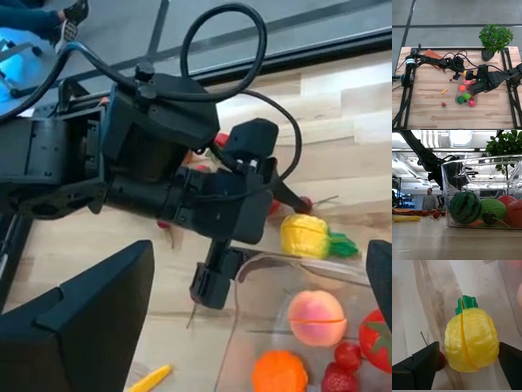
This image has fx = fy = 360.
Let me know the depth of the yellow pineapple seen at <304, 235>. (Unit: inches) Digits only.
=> 14.6
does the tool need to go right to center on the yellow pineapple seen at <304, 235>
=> Yep.
